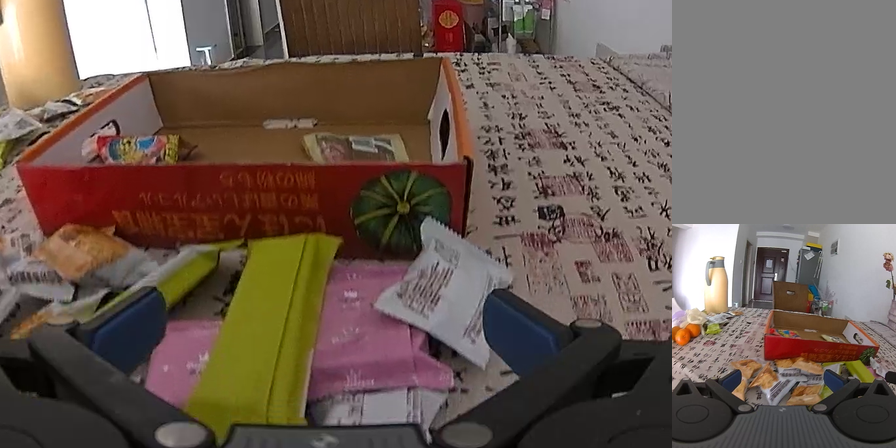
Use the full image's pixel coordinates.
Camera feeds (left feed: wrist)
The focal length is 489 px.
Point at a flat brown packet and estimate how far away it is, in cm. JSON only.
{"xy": [358, 147], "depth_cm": 41.9}
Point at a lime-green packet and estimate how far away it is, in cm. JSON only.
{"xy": [278, 314], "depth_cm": 21.1}
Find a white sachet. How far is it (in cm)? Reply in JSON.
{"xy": [446, 288], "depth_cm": 23.1}
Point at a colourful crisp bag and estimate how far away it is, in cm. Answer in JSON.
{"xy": [137, 148], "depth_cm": 41.9}
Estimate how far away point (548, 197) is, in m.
0.350
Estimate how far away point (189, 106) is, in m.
0.527
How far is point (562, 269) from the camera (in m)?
0.277
